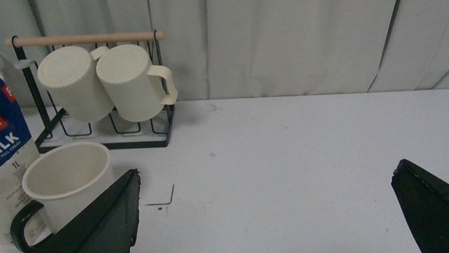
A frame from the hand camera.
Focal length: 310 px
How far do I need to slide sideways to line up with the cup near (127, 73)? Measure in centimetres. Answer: Left 14.8 cm.
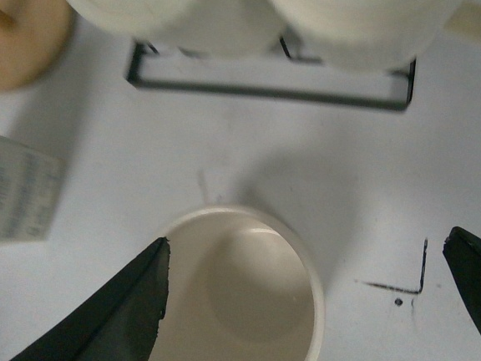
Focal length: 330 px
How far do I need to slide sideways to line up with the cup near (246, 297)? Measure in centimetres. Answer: Left 2.2 cm.
